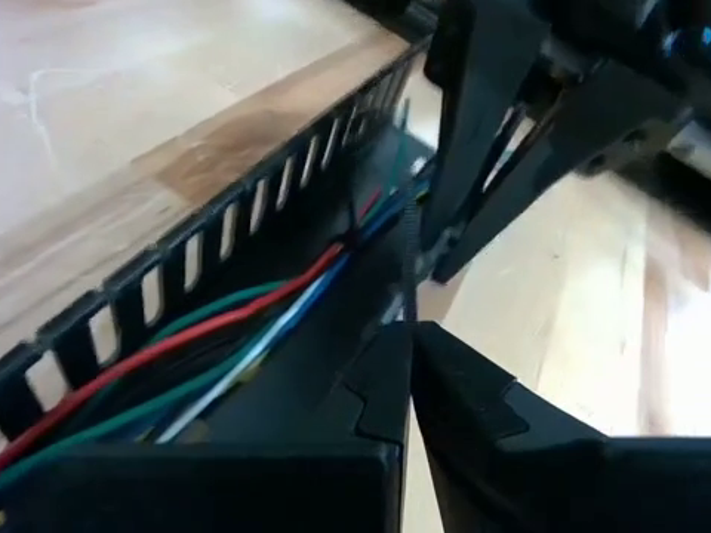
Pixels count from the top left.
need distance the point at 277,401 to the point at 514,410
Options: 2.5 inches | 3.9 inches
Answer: 3.9 inches
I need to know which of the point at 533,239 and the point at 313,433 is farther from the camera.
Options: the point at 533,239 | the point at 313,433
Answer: the point at 533,239
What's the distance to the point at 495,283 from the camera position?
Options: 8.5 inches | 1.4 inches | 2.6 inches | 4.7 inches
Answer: 8.5 inches
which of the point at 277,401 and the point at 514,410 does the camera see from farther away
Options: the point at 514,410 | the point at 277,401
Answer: the point at 277,401
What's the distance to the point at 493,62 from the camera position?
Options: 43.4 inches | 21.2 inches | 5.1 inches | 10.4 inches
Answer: 5.1 inches
